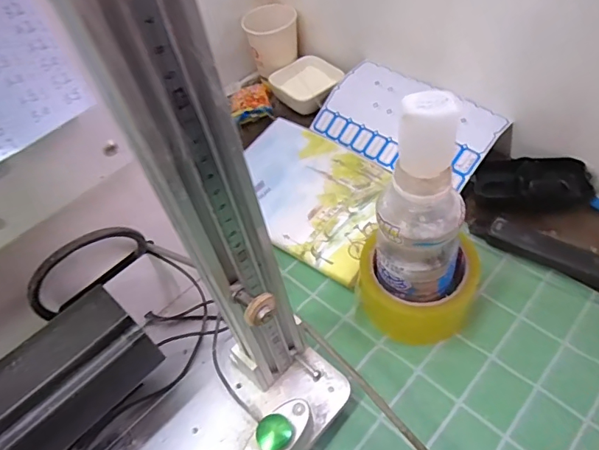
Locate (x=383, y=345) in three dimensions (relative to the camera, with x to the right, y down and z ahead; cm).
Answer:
(7.2, 10.2, 39.4)

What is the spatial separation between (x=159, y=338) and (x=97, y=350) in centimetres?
11.3

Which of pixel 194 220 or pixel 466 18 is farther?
pixel 466 18

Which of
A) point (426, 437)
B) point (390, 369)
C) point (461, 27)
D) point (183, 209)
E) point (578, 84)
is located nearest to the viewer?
point (183, 209)

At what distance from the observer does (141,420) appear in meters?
0.363

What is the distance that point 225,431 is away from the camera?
0.346 m

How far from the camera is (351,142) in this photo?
1.766ft

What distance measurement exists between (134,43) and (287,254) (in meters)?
0.317

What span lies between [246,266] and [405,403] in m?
0.184

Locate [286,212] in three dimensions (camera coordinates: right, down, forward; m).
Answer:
(-0.012, -0.013, 0.482)

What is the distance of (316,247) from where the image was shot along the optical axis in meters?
0.449

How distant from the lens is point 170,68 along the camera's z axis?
170 millimetres

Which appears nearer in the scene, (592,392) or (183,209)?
(183,209)

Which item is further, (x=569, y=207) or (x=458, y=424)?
(x=569, y=207)

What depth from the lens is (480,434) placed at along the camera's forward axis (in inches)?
13.26

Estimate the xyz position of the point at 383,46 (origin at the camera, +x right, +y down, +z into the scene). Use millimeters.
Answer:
(100, -212, 551)

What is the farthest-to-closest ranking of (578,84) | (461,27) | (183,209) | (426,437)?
1. (461,27)
2. (578,84)
3. (426,437)
4. (183,209)

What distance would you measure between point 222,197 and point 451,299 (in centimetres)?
21.8

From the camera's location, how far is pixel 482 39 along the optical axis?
45.9cm

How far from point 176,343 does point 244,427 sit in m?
0.092

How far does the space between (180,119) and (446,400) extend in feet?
0.959

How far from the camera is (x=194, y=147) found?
0.195m

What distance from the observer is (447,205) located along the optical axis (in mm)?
318
